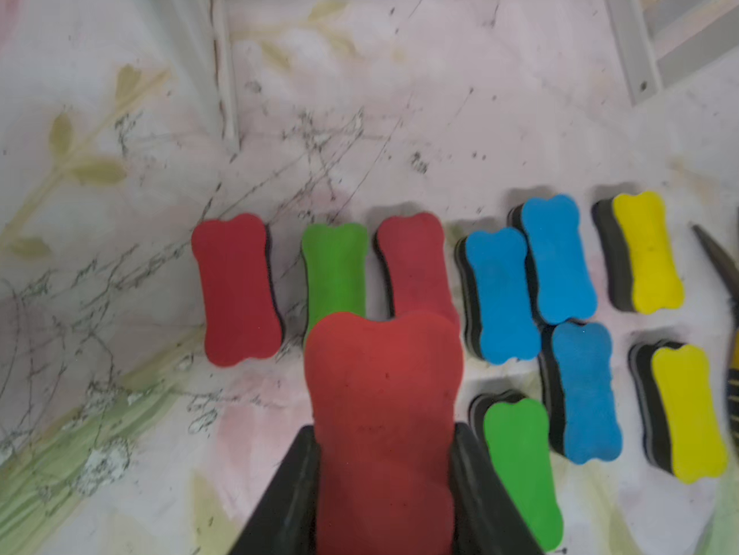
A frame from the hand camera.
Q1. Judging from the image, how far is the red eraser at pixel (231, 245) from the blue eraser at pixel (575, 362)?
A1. 201 millimetres.

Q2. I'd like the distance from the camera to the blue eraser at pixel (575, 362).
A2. 222 millimetres.

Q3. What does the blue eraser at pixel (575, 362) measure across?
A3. 38 millimetres.

